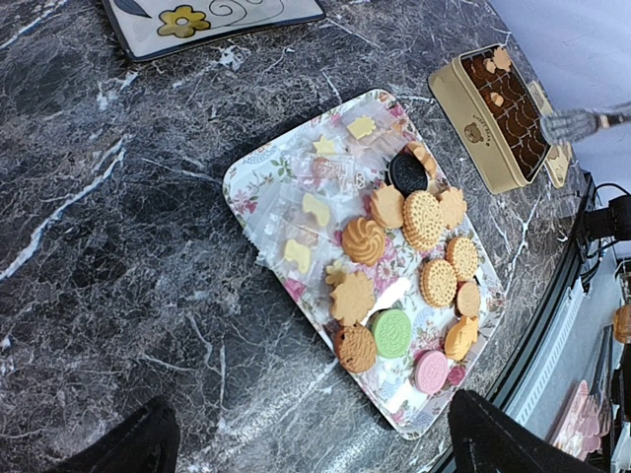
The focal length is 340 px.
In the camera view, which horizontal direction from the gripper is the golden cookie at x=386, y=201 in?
right
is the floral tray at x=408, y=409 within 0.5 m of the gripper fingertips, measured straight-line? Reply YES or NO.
YES
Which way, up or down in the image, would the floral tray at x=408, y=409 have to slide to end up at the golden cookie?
up
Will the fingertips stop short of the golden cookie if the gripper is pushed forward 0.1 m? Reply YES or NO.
YES
